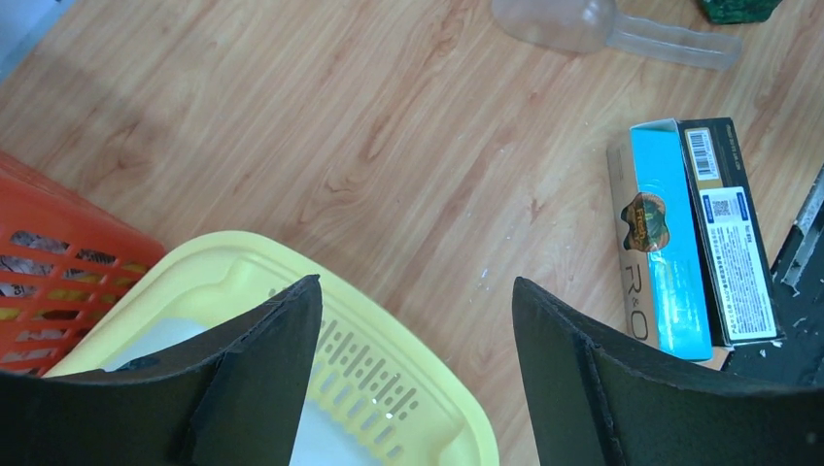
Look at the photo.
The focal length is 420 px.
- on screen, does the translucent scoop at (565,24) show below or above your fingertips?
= above
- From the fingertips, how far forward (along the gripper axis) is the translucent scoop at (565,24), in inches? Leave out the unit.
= 13.0
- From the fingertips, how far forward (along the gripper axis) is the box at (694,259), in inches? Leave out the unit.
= 4.3
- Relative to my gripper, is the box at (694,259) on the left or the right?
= right
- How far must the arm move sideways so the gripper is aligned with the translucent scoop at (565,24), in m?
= right by 0.140
